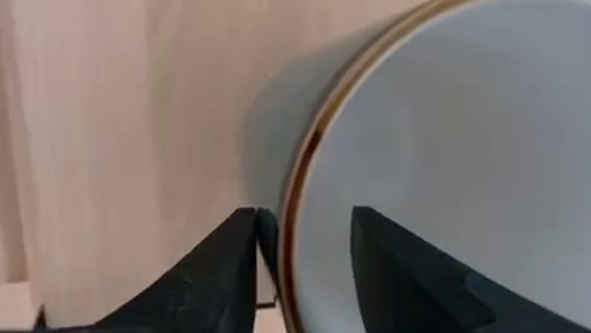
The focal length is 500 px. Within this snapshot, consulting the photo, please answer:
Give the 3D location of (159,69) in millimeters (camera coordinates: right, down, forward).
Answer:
(-53, -37, 187)

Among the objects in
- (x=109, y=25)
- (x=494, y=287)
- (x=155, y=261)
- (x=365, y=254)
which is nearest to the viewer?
(x=494, y=287)

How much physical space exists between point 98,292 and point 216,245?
136 millimetres

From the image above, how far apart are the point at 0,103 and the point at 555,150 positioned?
1.012 ft

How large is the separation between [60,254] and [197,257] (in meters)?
0.137

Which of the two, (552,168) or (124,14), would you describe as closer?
(552,168)

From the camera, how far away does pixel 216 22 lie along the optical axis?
0.620ft

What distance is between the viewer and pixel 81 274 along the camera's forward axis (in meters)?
0.194

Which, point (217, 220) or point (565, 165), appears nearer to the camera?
point (565, 165)

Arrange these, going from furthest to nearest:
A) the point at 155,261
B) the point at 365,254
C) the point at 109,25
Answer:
the point at 155,261
the point at 109,25
the point at 365,254

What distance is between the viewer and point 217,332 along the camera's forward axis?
6.1 cm

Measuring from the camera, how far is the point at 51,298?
193 mm

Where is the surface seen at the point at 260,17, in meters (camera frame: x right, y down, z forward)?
(-0.014, -0.059, 0.193)

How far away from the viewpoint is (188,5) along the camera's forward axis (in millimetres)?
185

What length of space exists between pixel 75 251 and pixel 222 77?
0.295ft

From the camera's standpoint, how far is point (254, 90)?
0.198 meters

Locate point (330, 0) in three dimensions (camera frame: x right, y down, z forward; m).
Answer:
(0.014, -0.067, 0.199)

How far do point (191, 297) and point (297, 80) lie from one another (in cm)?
14.5

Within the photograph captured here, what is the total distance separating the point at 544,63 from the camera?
137mm

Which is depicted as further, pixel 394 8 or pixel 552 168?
pixel 394 8

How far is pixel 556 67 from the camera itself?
137mm

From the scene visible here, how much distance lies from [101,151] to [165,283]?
13.1cm

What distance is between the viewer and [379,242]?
89mm
